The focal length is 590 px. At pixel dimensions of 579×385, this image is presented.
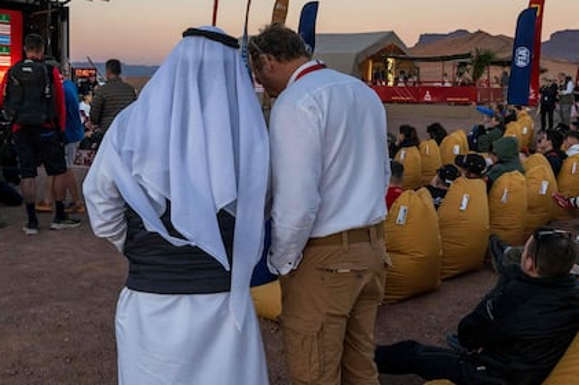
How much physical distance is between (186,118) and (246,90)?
0.23 meters

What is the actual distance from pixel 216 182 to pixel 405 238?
276cm

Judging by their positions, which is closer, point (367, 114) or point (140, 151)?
point (140, 151)

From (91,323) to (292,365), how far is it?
2063 millimetres

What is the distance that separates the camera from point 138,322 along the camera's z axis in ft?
5.66

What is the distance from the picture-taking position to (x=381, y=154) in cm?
209

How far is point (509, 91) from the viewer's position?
15347 millimetres

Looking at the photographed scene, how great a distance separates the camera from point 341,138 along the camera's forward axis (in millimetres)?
1943

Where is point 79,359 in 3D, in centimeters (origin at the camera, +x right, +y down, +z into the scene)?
(-117, 92, 325)

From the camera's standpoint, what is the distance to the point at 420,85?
26.5m

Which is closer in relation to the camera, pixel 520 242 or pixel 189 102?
pixel 189 102

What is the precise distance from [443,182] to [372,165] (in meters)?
4.31

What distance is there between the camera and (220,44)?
1.75 m

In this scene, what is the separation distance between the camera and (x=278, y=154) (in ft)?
6.13

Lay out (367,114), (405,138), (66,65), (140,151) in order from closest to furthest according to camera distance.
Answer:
(140,151)
(367,114)
(405,138)
(66,65)

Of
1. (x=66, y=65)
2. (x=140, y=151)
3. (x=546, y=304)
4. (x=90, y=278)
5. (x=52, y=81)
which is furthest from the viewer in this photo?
(x=66, y=65)

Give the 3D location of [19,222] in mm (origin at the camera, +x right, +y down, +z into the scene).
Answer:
(-2845, 319, 6001)

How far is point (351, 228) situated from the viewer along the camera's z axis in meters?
2.02

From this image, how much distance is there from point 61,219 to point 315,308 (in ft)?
14.7

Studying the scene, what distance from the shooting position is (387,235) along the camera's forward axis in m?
4.23

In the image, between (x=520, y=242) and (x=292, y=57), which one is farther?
(x=520, y=242)

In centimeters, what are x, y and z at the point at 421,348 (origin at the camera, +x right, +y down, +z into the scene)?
(62, 74, 305)

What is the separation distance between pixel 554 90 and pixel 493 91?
28.4 ft
